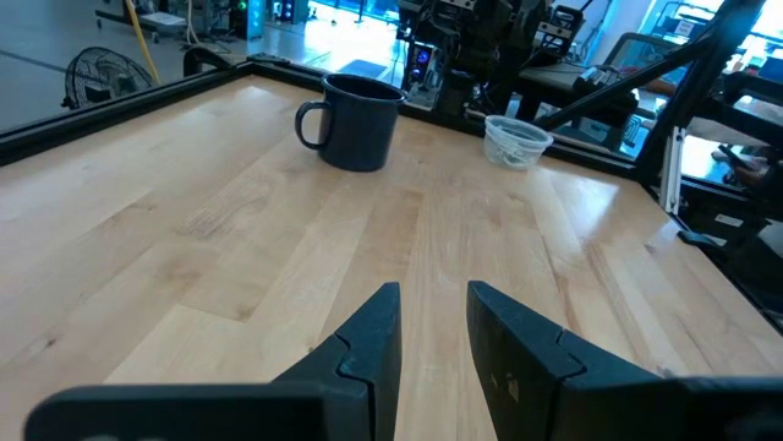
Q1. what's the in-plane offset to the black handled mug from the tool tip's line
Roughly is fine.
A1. 5cm to the left / 3cm up

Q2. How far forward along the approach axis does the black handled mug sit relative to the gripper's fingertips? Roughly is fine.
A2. 35cm

